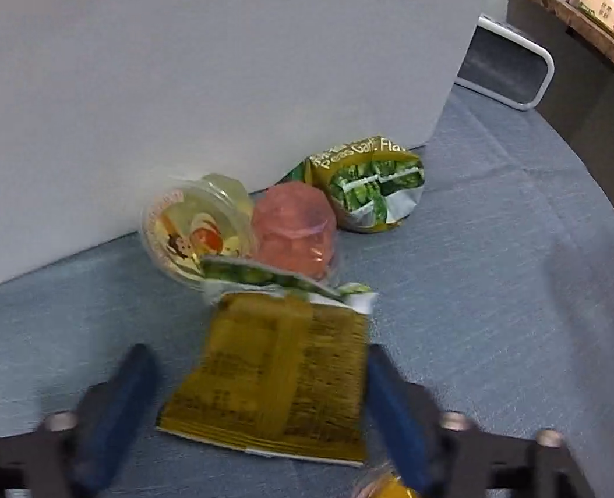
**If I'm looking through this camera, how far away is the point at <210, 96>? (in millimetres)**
111mm.

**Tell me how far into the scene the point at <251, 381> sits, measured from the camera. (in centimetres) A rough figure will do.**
10cm.

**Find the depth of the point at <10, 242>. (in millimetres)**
106mm.

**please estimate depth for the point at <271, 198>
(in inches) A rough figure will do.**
5in.

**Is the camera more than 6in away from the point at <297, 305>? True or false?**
False.

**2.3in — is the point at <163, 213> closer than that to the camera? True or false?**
False.

